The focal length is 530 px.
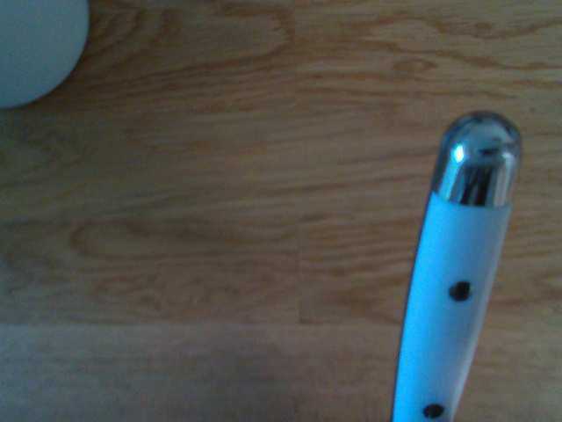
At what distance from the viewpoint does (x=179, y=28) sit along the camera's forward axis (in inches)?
9.06

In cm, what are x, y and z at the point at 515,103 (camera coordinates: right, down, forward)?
(9.5, -4.2, 21.8)

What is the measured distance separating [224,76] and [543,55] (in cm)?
13.1

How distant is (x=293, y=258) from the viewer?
225mm

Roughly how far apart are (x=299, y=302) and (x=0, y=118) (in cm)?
15.6

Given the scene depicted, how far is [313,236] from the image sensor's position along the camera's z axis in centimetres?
22.4

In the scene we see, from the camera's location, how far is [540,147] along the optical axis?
219 millimetres

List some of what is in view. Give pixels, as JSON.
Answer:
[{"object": "whitish handle", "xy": [452, 281]}]

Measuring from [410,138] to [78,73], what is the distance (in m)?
0.146

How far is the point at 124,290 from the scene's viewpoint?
23.4cm

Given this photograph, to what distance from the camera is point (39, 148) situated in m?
0.236

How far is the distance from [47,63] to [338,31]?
12.0 cm

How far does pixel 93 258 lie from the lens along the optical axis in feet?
0.766

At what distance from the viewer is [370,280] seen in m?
0.222

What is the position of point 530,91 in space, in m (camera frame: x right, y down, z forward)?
(0.101, -0.046, 0.218)
